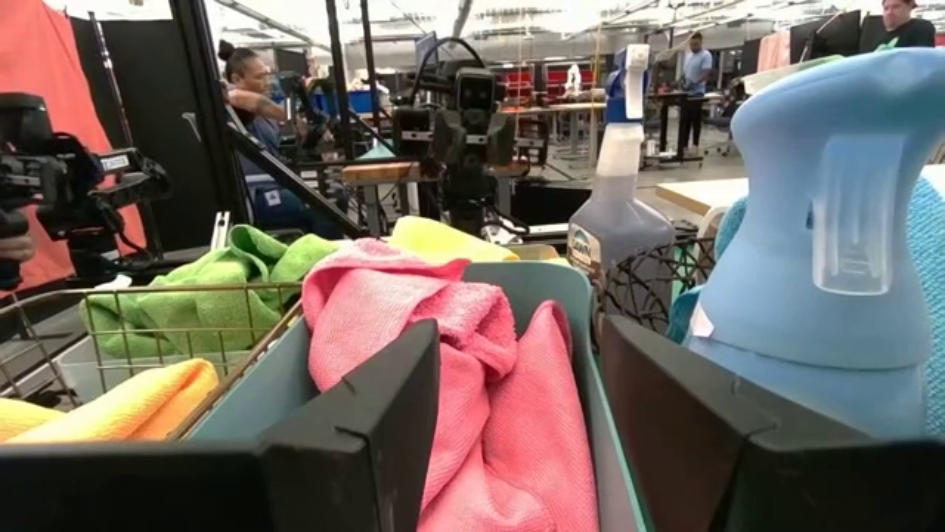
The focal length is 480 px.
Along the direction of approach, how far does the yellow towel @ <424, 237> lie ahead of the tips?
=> 40.6 centimetres in the pointing direction.
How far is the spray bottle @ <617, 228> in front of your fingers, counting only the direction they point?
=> The spray bottle @ <617, 228> is 32.7 centimetres ahead.
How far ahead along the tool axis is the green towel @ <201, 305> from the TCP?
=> Estimated 23.7 centimetres.
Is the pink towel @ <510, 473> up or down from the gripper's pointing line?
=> Shift down.
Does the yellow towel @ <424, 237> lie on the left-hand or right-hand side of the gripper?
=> Confirmed: left.
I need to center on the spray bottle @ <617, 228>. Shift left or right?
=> Right, that's it.
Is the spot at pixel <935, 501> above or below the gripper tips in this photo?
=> The spot at pixel <935, 501> appears below the gripper tips in the photo.
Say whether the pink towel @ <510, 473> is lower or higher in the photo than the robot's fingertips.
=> The pink towel @ <510, 473> is lower in the photo.
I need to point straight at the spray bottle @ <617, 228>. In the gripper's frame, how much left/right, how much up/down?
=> Go 12.3 centimetres right and 6.4 centimetres down.
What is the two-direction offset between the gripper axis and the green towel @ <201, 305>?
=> It's 21.7 centimetres left and 9.9 centimetres down.
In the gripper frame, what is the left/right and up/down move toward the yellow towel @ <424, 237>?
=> Move 6.1 centimetres left and 9.6 centimetres down.
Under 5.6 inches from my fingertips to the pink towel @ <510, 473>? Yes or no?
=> No
